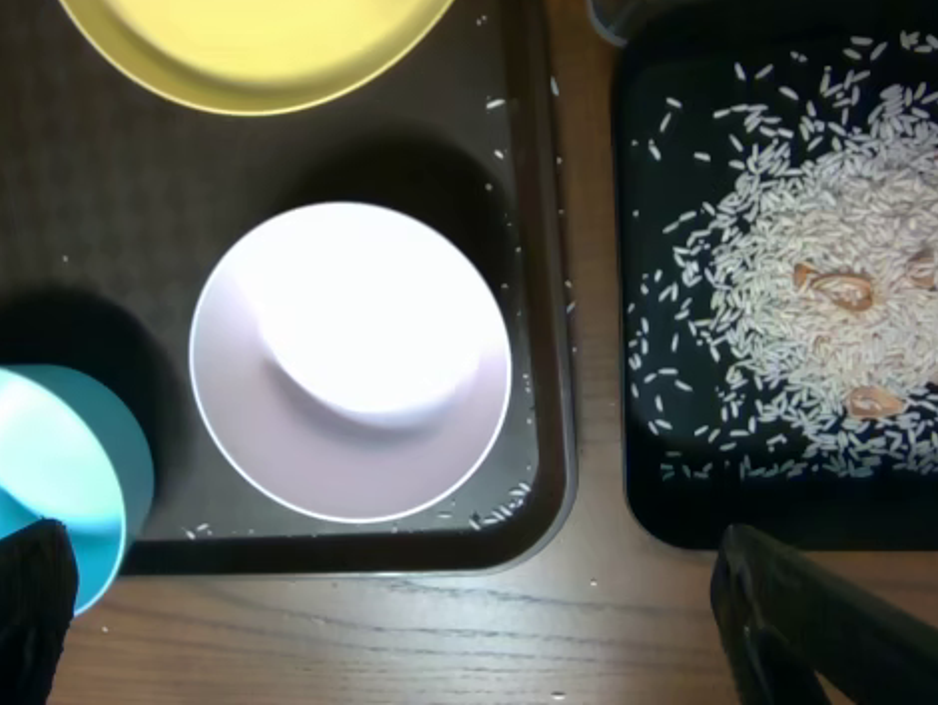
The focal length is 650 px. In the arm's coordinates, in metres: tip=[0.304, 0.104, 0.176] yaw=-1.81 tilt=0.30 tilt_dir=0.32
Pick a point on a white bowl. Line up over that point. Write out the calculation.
White bowl: pixel (354, 348)
Where the gripper would land: (458, 357)
Error right in the image ~ -0.045 m
Error up in the image ~ 0.001 m
Image right, in the arm's axes = (cos(yaw), sin(yaw)) = (cos(-1.81), sin(-1.81)) = (-0.237, -0.972)
Image up, in the arm's axes = (-sin(yaw), cos(yaw)) = (0.972, -0.237)
Move = error right * image right + error up * image up = -0.045 * (-0.237, -0.972) + 0.001 * (0.972, -0.237) = (0.012, 0.044) m
New position = tip + move = (0.304, 0.104) + (0.012, 0.044) = (0.316, 0.148) m
Length of the move = sqrt(0.012**2 + 0.044**2) = 0.046 m
Lined up before moving (within 0.02 m)? 0.046 >= 0.02, so no
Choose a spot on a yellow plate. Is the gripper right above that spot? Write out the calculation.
Yellow plate: pixel (242, 48)
Where the gripper would land: (458, 357)
Error right in the image ~ -0.090 m
Error up in the image ~ 0.123 m
Image right, in the arm's axes = (cos(yaw), sin(yaw)) = (cos(-1.81), sin(-1.81)) = (-0.237, -0.972)
Image up, in the arm's axes = (-sin(yaw), cos(yaw)) = (0.972, -0.237)
Move = error right * image right + error up * image up = -0.090 * (-0.237, -0.972) + 0.123 * (0.972, -0.237) = (0.141, 0.058) m
New position = tip + move = (0.304, 0.104) + (0.141, 0.058) = (0.445, 0.162) m
Length of the move = sqrt(0.141**2 + 0.058**2) = 0.152 m
Lined up (within 0.02 m)? 0.152 >= 0.02, so no
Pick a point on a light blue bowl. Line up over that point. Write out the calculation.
Light blue bowl: pixel (12, 442)
Where the gripper would land: (458, 357)
Error right in the image ~ -0.220 m
Error up in the image ~ -0.053 m
Image right, in the arm's axes = (cos(yaw), sin(yaw)) = (cos(-1.81), sin(-1.81)) = (-0.237, -0.972)
Image up, in the arm's axes = (-sin(yaw), cos(yaw)) = (0.972, -0.237)
Move = error right * image right + error up * image up = -0.220 * (-0.237, -0.972) + (-0.053) * (0.972, -0.237) = (0.001, 0.226) m
New position = tip + move = (0.304, 0.104) + (0.001, 0.226) = (0.305, 0.330) m
Length of the move = sqrt(0.001**2 + 0.226**2) = 0.226 m
Lined up before moving (within 0.02 m)? 0.226 >= 0.02, so no
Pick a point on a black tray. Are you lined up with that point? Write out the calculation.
Black tray: pixel (118, 182)
Where the gripper would land: (458, 357)
Error right in the image ~ -0.151 m
Error up in the image ~ 0.071 m
Image right, in the arm's axes = (cos(yaw), sin(yaw)) = (cos(-1.81), sin(-1.81)) = (-0.237, -0.972)
Image up, in the arm's axes = (-sin(yaw), cos(yaw)) = (0.972, -0.237)
Move = error right * image right + error up * image up = -0.151 * (-0.237, -0.972) + 0.071 * (0.972, -0.237) = (0.105, 0.130) m
New position = tip + move = (0.304, 0.104) + (0.105, 0.130) = (0.409, 0.234) m
Length of the move = sqrt(0.105**2 + 0.130**2) = 0.167 m
Lined up (within 0.02 m)? 0.167 >= 0.02, so no
